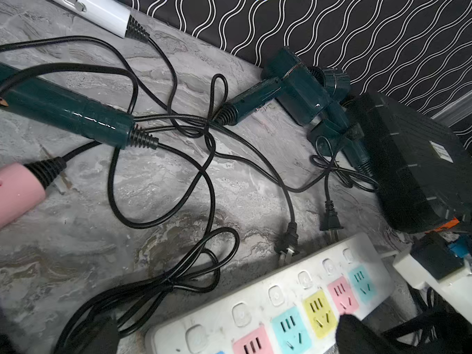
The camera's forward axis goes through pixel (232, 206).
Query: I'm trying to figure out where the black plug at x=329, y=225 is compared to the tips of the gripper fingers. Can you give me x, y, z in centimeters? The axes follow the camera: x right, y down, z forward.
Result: (14.0, -1.5, 22.8)
